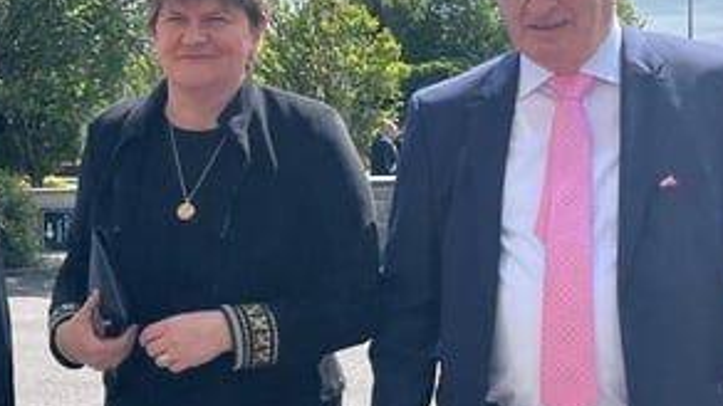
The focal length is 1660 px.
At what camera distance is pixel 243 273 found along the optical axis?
3227mm

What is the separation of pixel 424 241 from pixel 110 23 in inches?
679

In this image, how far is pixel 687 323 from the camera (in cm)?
302

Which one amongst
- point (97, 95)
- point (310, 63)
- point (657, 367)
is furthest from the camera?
point (310, 63)

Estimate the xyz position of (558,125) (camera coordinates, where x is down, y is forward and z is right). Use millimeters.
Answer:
(-146, 3164, 369)

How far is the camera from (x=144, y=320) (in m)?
3.23

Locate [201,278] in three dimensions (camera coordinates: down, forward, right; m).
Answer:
(0.15, 3.23, -0.31)

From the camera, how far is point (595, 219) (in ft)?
10.1

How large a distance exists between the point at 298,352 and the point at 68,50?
17.3 meters

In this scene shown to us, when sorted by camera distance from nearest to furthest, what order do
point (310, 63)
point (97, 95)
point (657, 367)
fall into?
1. point (657, 367)
2. point (97, 95)
3. point (310, 63)

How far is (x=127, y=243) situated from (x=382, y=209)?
15828 mm

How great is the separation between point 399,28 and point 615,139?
212ft

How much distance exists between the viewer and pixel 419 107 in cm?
333

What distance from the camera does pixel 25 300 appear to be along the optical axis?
15702mm

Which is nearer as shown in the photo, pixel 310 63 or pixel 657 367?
pixel 657 367

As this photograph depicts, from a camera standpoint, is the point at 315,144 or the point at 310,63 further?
the point at 310,63

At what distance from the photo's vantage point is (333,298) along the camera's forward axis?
324cm

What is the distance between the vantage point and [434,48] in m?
66.8

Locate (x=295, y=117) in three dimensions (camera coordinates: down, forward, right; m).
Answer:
(-0.17, 3.34, -0.13)

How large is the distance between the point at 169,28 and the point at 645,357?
109 cm

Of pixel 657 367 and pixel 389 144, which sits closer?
pixel 657 367

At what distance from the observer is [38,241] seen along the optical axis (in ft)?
63.6

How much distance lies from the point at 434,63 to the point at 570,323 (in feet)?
182
